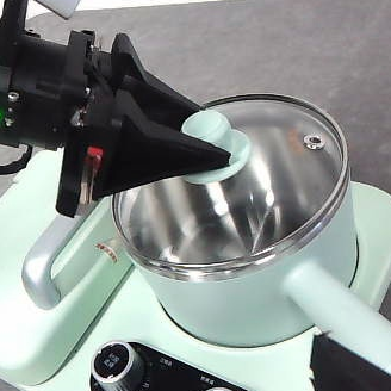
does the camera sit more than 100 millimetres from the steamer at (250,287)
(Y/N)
Y.

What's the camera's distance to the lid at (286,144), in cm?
36.0 centimetres.

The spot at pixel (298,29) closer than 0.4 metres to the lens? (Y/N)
N.

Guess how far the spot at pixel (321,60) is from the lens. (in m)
0.649 metres.

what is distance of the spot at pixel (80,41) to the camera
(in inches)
12.0 inches.

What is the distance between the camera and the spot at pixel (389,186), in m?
0.492 metres.

